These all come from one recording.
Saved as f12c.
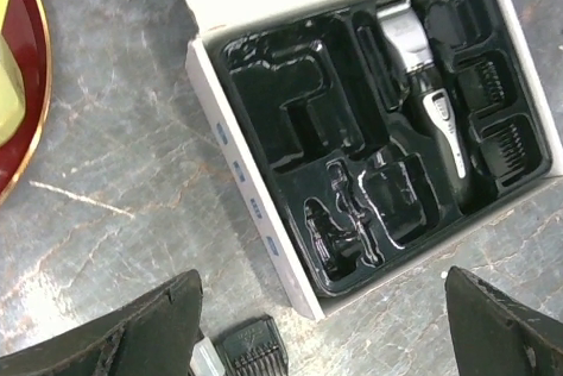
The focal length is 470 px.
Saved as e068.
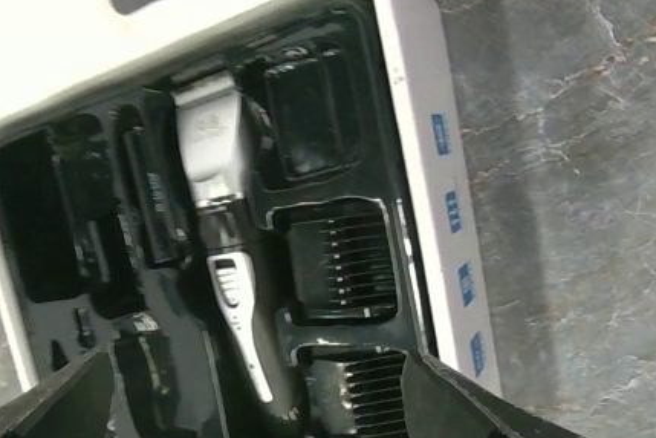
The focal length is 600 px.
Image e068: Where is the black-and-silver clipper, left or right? Left
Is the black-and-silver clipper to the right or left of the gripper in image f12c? Right
